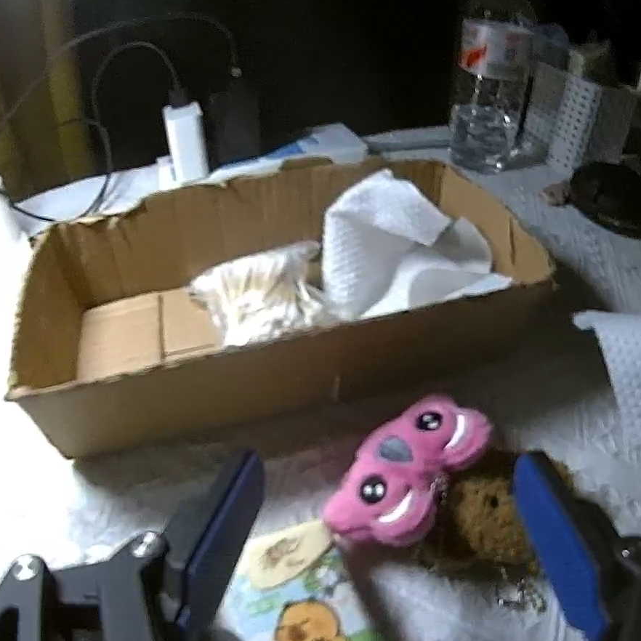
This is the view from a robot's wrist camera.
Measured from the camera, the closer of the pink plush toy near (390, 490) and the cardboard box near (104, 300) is the pink plush toy.
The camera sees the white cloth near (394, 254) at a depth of 26.3 centimetres.
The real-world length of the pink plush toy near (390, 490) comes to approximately 6.8 centimetres.
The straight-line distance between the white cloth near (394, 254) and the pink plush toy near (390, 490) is 15.0 centimetres.
